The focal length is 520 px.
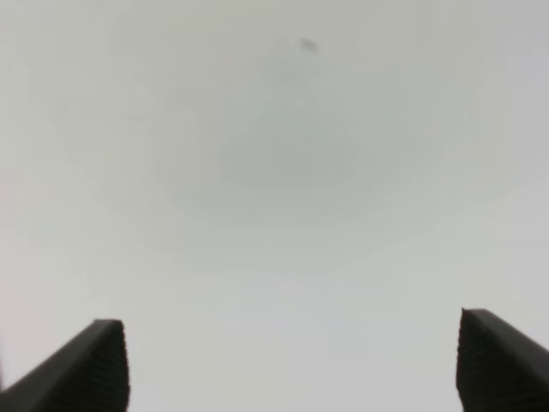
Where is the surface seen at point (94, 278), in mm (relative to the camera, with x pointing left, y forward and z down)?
(80, 234, 31)

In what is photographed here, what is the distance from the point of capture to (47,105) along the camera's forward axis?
0.22 m

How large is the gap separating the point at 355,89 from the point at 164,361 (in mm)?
151

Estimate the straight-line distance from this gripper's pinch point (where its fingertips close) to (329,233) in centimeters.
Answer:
11.5

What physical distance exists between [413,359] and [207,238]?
11.1 cm

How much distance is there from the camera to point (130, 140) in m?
0.22

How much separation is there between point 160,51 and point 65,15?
0.131ft

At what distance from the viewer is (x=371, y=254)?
0.764 ft

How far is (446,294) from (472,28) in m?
0.12

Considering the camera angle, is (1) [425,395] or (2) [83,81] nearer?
(2) [83,81]

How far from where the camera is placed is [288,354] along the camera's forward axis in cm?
24.3

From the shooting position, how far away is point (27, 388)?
0.09 m

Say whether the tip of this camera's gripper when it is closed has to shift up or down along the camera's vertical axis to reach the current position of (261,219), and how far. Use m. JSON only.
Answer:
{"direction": "up", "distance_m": 0.026}

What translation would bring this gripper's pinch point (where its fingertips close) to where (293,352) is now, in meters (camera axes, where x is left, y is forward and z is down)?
(-0.005, 0.123, 0.036)

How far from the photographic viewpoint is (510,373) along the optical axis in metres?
0.09

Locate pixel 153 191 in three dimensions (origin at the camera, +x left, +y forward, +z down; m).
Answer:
(0.052, 0.226, -0.008)

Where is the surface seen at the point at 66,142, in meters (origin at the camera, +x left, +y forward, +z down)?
(0.088, 0.221, -0.029)

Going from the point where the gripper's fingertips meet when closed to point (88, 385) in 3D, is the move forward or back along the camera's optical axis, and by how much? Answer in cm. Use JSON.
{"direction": "back", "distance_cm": 2.0}

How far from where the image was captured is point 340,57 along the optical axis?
8.45 inches

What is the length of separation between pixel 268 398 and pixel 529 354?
17.4cm

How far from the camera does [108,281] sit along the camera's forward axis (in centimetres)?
23.4

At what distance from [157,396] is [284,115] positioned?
0.14 m

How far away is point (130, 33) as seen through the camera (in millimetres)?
212
